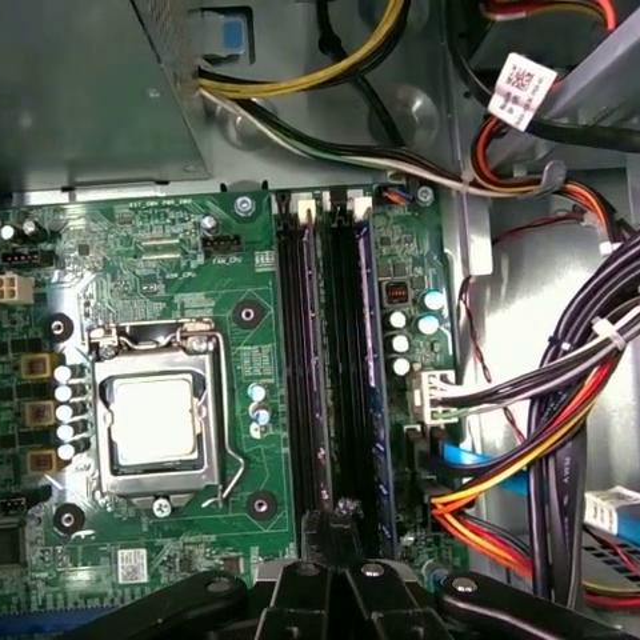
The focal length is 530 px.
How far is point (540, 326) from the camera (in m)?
0.229
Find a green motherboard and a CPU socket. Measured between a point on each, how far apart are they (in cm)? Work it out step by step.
Green motherboard: pixel (22, 319), depth ≈ 20.8 cm
CPU socket: pixel (160, 376), depth ≈ 20.3 cm
Difference in the image plane ≈ 6.1 cm
Depth difference = 20.8 - 20.3 = 0.5 cm
Distance = √(difference in the image plane² + depth difference²) = √(6.1² + 0.5²) = 6.1 cm
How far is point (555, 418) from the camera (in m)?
0.161
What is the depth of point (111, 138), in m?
0.174
